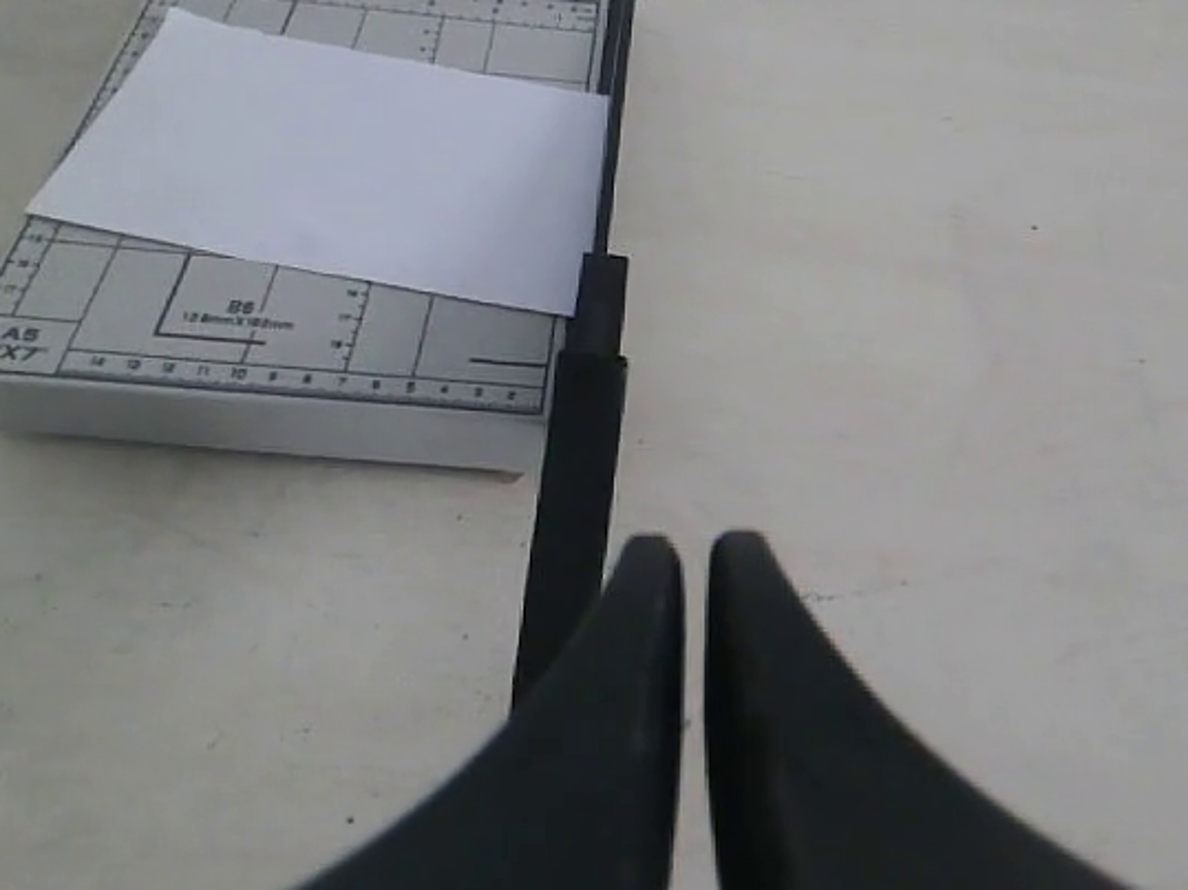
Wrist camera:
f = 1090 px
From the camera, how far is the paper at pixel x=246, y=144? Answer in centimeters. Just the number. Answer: 38.4
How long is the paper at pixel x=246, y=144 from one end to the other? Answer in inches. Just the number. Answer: 6.9
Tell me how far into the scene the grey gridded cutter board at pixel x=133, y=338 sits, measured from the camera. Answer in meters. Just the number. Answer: 0.331
